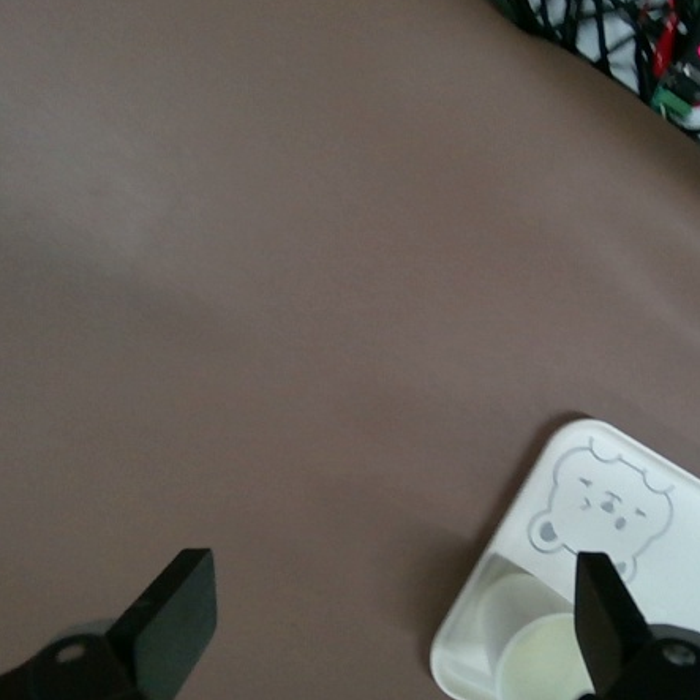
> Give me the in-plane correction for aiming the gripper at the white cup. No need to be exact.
Right by 0.07 m, down by 0.13 m.
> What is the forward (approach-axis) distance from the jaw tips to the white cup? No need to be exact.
0.18 m.
